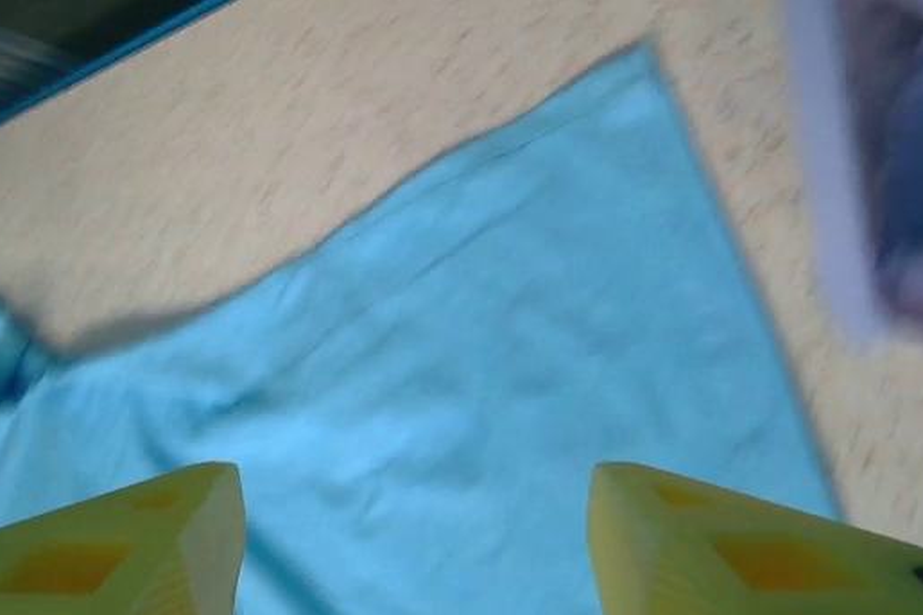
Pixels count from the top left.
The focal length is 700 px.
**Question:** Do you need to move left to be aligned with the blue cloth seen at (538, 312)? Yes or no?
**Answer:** no

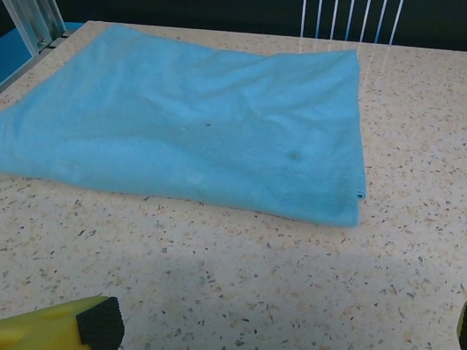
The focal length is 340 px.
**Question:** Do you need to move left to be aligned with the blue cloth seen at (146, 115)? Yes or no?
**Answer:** yes

